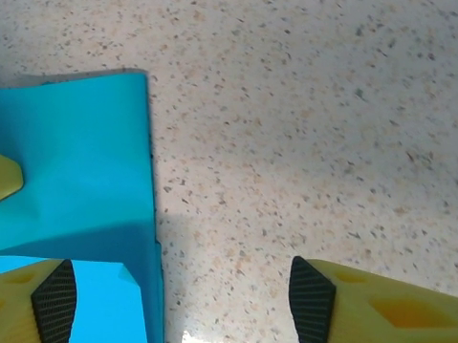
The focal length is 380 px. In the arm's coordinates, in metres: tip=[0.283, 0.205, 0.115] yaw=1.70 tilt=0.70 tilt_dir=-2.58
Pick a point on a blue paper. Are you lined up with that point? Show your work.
Blue paper: at (109, 303)
Going straight down, the gripper lands at: (252, 238)
Error right in the image ~ -0.062 m
Error up in the image ~ -0.028 m
Image right, in the arm's axes = (cos(yaw), sin(yaw)) = (cos(1.70), sin(1.70)) = (-0.129, 0.992)
Image up, in the arm's axes = (-sin(yaw), cos(yaw)) = (-0.992, -0.129)
Move = error right * image right + error up * image up = -0.062 * (-0.129, 0.992) + (-0.028) * (-0.992, -0.129) = (0.036, -0.058) m
New position = tip + move = (0.283, 0.205) + (0.036, -0.058) = (0.319, 0.147) m
Length of the move = sqrt(0.036**2 + (-0.058)**2) = 0.068 m
Lined up (within 0.02 m)? 0.068 >= 0.02, so no
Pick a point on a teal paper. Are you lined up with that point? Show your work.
Teal paper: at (76, 136)
Going straight down, the gripper lands at: (252, 238)
Error right in the image ~ -0.095 m
Error up in the image ~ 0.058 m
Image right, in the arm's axes = (cos(yaw), sin(yaw)) = (cos(1.70), sin(1.70)) = (-0.129, 0.992)
Image up, in the arm's axes = (-sin(yaw), cos(yaw)) = (-0.992, -0.129)
Move = error right * image right + error up * image up = -0.095 * (-0.129, 0.992) + 0.058 * (-0.992, -0.129) = (-0.045, -0.102) m
New position = tip + move = (0.283, 0.205) + (-0.045, -0.102) = (0.238, 0.103) m
Length of the move = sqrt((-0.045)**2 + (-0.102)**2) = 0.111 m
Lined up (within 0.02 m)? 0.111 >= 0.02, so no
